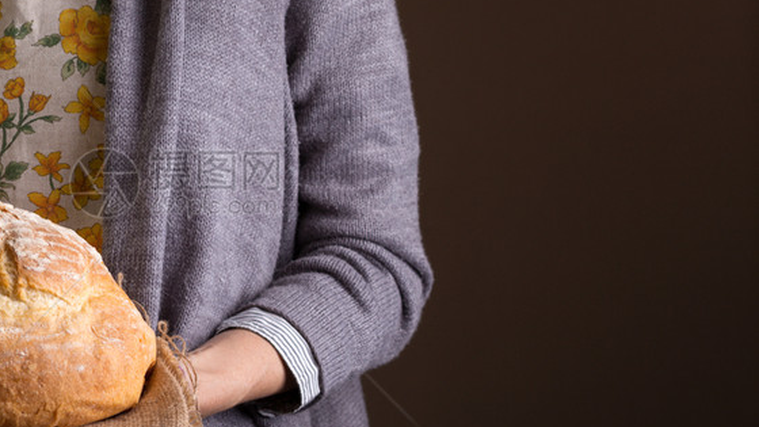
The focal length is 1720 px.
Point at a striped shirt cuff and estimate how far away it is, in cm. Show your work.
Location: (289, 355)
Opposite edges: (255, 309), (306, 405)
Span in pixels = √((306 - 255)² + (405 - 309)²) = 109 px
Physical span ≈ 8.2 cm
Depth = focal length · physical span / span in pixels = 1720 · 8.2 / 109 = 129.4 cm
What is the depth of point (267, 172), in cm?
135.7
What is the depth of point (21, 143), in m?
1.334
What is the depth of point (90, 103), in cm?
133.8
